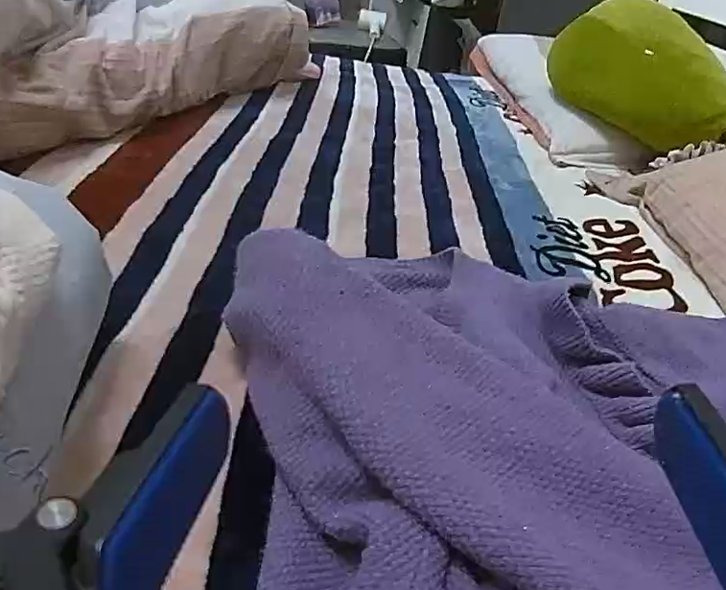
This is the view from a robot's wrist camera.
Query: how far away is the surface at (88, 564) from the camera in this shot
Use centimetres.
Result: 7.3 cm
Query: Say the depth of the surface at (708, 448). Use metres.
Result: 0.089 m
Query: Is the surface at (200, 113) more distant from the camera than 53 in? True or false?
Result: False
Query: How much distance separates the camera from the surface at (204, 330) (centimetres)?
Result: 43.4 cm
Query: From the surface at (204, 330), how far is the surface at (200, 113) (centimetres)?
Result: 52.1 cm
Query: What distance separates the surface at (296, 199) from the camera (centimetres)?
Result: 65.1 cm
